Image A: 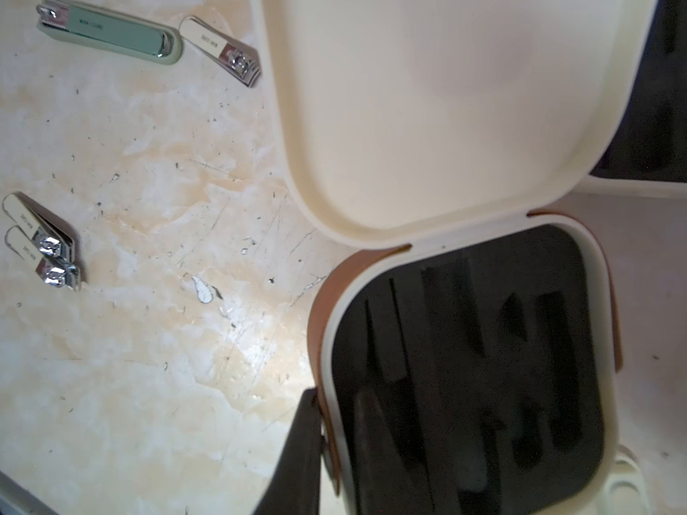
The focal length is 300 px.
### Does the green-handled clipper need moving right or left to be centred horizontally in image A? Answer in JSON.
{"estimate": "right"}

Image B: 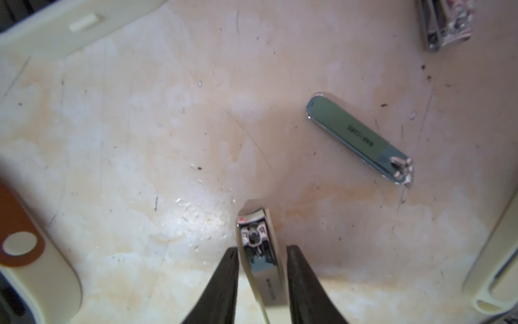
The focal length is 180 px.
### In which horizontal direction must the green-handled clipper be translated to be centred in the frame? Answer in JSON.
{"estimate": "left"}

